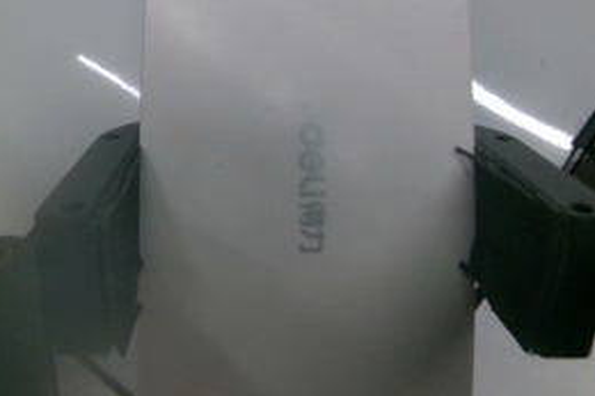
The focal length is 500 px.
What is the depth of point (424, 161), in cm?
8.7
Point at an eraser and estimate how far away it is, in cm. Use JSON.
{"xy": [303, 81], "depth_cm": 8.8}
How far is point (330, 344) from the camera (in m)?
0.085
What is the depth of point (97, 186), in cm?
7.5
